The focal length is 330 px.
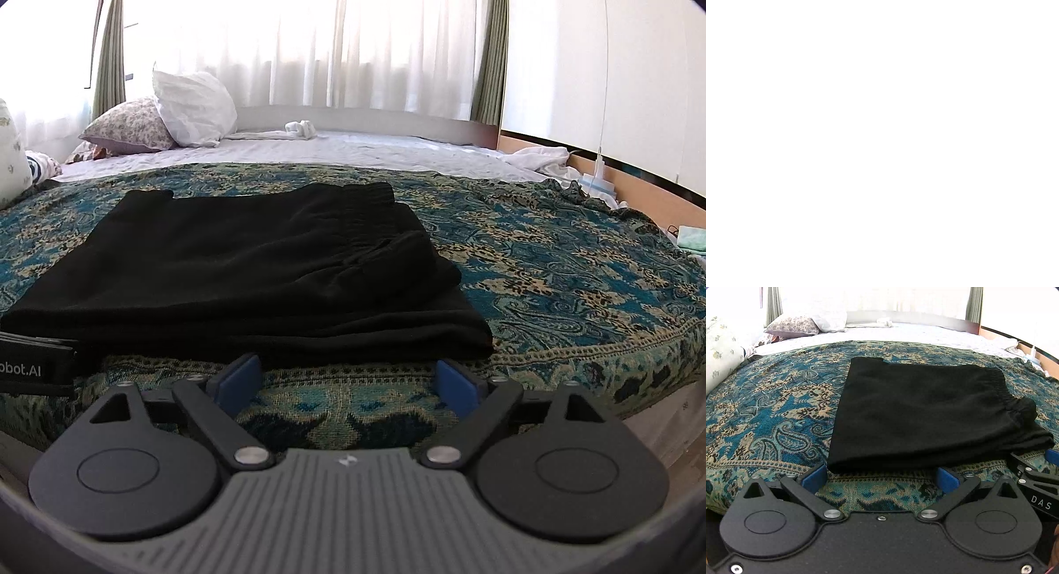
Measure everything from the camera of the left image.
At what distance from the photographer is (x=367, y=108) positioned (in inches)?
63.27

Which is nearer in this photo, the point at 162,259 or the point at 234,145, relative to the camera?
the point at 162,259

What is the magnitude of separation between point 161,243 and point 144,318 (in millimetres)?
141

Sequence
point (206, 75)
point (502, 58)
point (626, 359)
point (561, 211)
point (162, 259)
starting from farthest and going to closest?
point (502, 58) → point (206, 75) → point (561, 211) → point (162, 259) → point (626, 359)

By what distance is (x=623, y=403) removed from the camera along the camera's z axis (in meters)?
0.15

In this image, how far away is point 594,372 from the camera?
157 mm

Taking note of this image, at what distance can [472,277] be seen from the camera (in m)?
0.27

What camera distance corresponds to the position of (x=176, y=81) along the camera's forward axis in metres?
0.91

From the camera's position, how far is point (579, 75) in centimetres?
86.5

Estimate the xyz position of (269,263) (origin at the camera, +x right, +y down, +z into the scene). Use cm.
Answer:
(-5.9, -1.4, 23.4)

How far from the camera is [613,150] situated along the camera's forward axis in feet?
2.60

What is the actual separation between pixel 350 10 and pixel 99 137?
1.38m

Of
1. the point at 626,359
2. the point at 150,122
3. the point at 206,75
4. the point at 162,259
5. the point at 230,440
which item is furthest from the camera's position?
the point at 206,75

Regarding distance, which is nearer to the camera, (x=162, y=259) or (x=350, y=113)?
(x=162, y=259)

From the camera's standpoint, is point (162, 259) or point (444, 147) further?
point (444, 147)

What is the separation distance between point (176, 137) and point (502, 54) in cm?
168.8

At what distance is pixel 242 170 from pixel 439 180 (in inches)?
15.74

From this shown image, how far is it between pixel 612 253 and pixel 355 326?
398 millimetres

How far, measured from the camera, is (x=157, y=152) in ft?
3.15

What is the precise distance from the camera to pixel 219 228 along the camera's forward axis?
11.85 inches

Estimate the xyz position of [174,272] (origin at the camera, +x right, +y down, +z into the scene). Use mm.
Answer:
(-131, -8, 218)

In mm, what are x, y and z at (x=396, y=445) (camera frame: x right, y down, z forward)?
(20, 71, 131)

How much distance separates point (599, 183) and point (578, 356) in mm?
982
